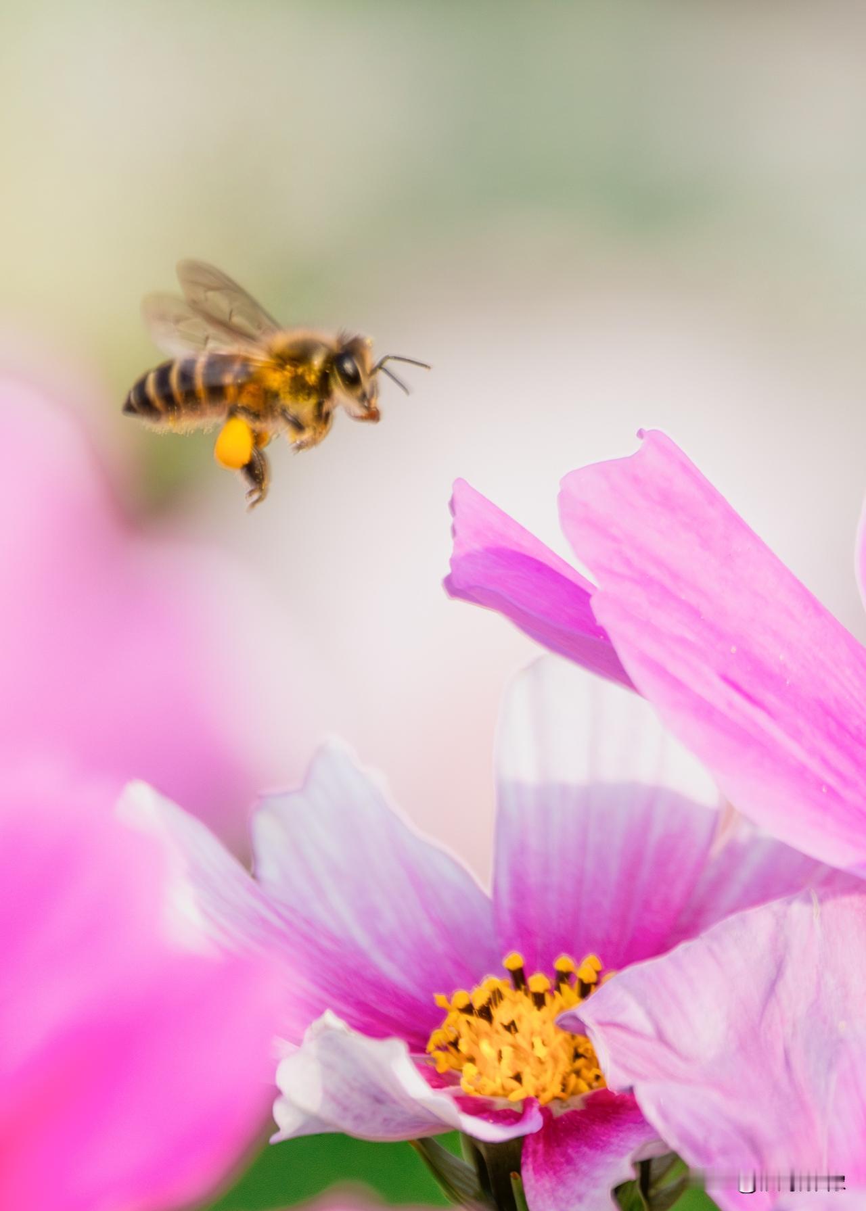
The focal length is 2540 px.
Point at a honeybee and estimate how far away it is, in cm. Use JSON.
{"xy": [249, 374], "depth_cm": 12.3}
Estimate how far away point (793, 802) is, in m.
0.067
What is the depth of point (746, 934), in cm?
6.5
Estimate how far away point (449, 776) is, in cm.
14.4
